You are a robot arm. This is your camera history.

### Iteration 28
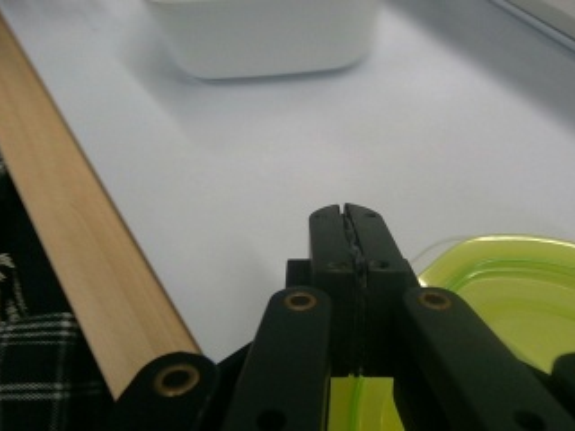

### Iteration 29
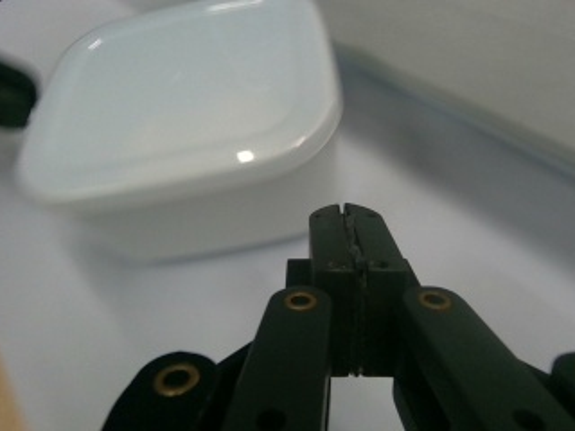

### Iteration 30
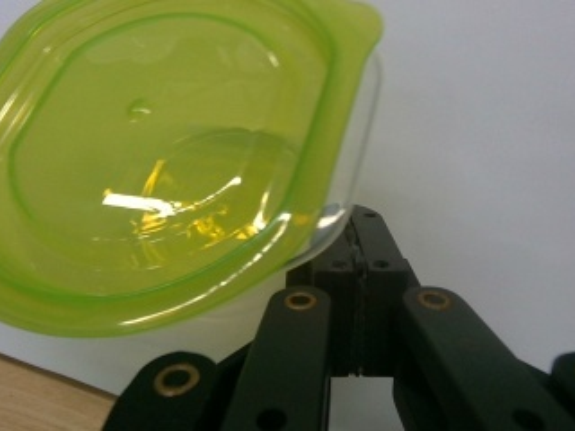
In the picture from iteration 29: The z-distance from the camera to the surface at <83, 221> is 15.3 cm.
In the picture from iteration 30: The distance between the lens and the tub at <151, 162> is 16.1 cm.

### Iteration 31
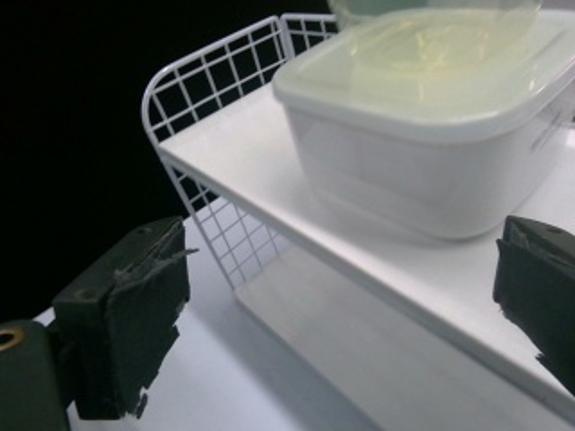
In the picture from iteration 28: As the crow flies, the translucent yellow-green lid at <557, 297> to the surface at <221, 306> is 13.4 cm.
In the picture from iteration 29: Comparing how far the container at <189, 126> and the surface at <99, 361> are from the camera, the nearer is the container at <189, 126>.
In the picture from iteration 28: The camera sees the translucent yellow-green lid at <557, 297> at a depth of 13.9 cm.
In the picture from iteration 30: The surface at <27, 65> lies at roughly 19.9 cm from the camera.
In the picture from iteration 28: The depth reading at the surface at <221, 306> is 17.3 cm.
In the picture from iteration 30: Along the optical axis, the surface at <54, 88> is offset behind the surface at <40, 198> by 2.6 cm.
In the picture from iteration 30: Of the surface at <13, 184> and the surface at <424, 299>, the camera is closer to the surface at <424, 299>.
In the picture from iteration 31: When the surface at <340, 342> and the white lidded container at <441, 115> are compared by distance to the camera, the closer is the white lidded container at <441, 115>.
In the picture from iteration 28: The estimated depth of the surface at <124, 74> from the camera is 24.2 cm.
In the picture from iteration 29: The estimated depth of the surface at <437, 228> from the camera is 17.3 cm.
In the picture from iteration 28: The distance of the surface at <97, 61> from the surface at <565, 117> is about 26.9 cm.
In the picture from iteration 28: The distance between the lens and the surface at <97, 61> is 24.9 cm.
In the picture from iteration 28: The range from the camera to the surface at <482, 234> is 16.9 cm.
